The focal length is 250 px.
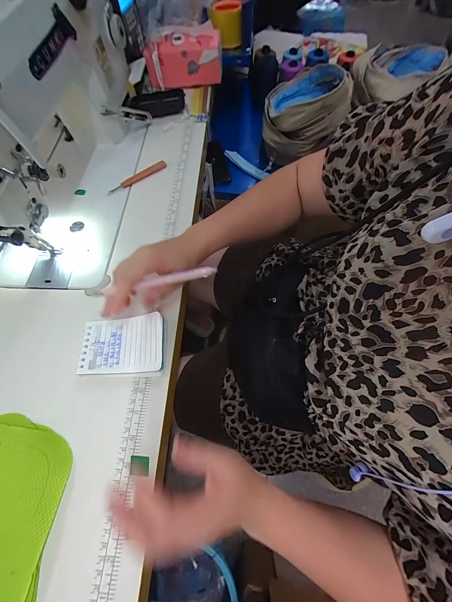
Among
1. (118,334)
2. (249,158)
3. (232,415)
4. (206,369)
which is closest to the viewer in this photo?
(118,334)

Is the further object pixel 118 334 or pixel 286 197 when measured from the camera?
pixel 286 197

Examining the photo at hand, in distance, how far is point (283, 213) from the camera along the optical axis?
1.288 feet

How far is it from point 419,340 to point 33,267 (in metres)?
0.50

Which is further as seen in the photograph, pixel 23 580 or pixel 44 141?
pixel 44 141

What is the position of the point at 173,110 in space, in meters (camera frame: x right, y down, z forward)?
(-0.114, -0.416, 0.543)

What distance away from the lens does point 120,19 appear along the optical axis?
428mm

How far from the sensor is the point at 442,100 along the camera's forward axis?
205mm

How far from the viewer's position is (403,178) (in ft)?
0.75

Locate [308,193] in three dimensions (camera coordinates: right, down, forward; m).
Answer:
(0.126, -0.164, 0.379)

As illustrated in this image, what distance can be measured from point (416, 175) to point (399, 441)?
0.729 ft

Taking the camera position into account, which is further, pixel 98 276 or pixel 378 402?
pixel 98 276

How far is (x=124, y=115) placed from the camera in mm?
485

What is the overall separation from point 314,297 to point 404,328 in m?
0.13

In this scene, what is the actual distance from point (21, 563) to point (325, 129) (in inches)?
33.02

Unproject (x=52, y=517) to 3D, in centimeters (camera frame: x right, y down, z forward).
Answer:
(-18.0, 22.5, 26.0)

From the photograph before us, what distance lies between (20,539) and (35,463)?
0.213ft

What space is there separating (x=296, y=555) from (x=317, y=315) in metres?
0.24

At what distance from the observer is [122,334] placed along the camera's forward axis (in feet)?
1.06

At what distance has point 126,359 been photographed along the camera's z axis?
31.1 centimetres

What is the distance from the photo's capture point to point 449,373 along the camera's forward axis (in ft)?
0.59

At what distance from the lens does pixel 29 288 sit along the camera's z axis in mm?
376

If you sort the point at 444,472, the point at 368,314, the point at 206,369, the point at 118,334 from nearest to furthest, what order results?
the point at 444,472 < the point at 368,314 < the point at 118,334 < the point at 206,369
